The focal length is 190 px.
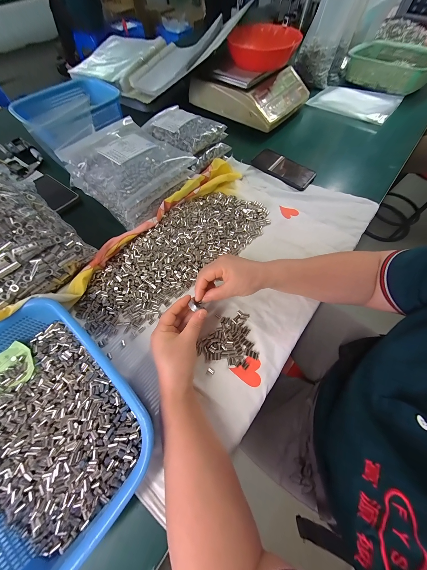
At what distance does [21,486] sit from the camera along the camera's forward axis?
0.692 ft

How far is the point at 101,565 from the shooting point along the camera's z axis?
21.0 cm

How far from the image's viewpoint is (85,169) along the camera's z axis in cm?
37.7

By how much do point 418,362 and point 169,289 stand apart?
13.41 inches

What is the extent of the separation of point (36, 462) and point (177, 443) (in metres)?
0.168

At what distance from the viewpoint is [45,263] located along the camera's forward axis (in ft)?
0.915

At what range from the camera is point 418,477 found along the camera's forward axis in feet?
0.457

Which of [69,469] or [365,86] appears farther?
[365,86]

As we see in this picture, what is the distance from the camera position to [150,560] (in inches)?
8.46

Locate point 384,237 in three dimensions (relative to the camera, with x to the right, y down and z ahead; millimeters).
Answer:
(1181, -328, 1302)

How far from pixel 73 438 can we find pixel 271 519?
1.883 ft

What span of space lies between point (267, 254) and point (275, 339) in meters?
0.178

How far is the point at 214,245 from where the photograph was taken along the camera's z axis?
390 mm

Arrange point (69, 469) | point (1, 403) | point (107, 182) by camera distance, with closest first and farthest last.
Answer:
point (69, 469) → point (1, 403) → point (107, 182)

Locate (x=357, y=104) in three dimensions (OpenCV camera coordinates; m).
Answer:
(0.481, -0.599, 0.627)

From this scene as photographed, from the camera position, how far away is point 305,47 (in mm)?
671

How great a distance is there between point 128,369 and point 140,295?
126 millimetres

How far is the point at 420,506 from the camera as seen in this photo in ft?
0.426

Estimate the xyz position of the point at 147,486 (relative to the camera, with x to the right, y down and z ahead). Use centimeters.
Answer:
(-8.1, 24.7, 23.1)

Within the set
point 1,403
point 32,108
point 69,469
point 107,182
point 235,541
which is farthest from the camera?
point 32,108

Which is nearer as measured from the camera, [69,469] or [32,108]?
[69,469]

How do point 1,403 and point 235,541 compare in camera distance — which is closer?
point 235,541

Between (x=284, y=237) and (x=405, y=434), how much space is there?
34.0cm
